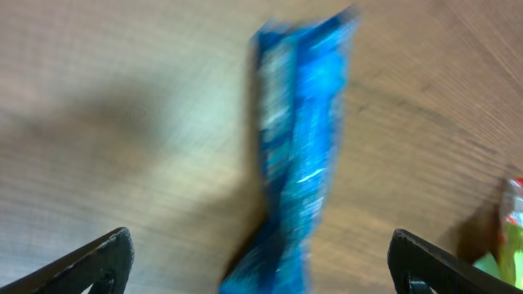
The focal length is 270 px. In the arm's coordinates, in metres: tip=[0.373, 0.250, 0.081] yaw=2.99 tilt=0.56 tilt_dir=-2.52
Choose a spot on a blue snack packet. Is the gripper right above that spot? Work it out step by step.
Blue snack packet: at (302, 62)
Spot straight below the gripper: (205, 192)
Gap right in the image ≈ 0.052 m
Gap up in the image ≈ 0.083 m
Image right, in the arm's axes = (cos(yaw), sin(yaw)) = (cos(2.99), sin(2.99)) = (-0.989, 0.151)
Image up, in the arm's axes = (-sin(yaw), cos(yaw)) = (-0.151, -0.989)
Move = gap right × image right + gap up × image up = 0.052 × (-0.989, 0.151) + 0.083 × (-0.151, -0.989) = (-0.064, -0.074) m
Goal = tip + move = (0.373, 0.250) + (-0.064, -0.074) = (0.309, 0.176) m
Distance to move = √((-0.064)² + (-0.074)²) = 0.098 m
Lined up (within 0.02 m)? 0.098 ≥ 0.02, so no
